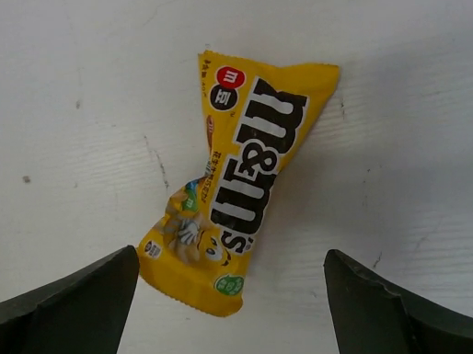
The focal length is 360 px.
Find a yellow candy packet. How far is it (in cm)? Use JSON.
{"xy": [260, 107], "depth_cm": 15.6}
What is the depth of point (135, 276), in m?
0.150
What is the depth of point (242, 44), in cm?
17.5
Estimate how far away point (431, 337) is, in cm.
6.7
